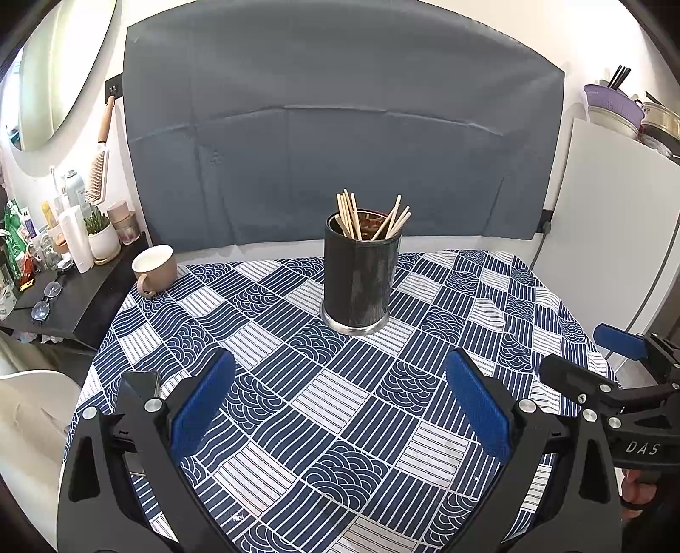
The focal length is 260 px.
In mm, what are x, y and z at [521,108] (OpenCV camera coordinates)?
(481, -445, 455)

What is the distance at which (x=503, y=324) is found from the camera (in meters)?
0.411

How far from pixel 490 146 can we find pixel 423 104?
215 millimetres

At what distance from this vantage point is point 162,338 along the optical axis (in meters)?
0.358

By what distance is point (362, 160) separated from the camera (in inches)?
20.54

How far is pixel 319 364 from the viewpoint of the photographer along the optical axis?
0.353 metres

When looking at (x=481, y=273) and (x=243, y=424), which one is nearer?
(x=243, y=424)

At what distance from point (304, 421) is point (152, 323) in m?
0.328

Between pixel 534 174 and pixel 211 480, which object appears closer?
pixel 211 480

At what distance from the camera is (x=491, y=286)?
515 mm

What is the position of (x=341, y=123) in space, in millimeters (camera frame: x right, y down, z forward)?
(3, -310, 467)

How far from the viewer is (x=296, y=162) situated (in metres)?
0.505

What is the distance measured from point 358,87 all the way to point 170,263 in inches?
20.35

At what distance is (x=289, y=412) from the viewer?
0.288 meters

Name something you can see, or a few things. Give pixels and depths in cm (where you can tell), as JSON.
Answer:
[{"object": "white cabinet", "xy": [616, 238]}, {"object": "black side shelf", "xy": [64, 298]}, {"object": "black cylindrical holder", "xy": [360, 277], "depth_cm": 34.2}, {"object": "dark phone-like slab", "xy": [138, 385], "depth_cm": 27.1}, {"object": "beige mug", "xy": [154, 268], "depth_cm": 40.7}]

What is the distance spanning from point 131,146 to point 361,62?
1.746 ft

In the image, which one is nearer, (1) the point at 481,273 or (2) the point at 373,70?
(2) the point at 373,70

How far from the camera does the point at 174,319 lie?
0.387 meters
